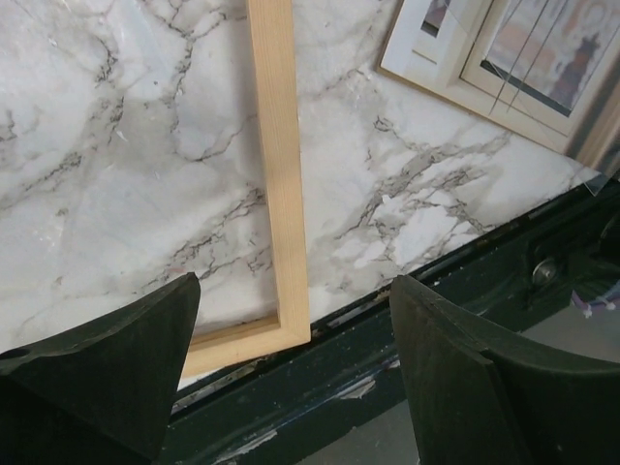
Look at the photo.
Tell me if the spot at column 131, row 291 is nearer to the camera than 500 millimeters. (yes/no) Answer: yes
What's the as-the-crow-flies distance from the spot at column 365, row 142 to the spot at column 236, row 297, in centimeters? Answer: around 13.2 centimeters
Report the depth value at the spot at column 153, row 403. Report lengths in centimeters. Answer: around 10.4 centimeters
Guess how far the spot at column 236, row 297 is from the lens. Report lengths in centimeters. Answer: around 25.5 centimeters
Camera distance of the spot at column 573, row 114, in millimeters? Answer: around 284 millimeters
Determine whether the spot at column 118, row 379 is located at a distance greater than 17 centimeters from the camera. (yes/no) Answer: no
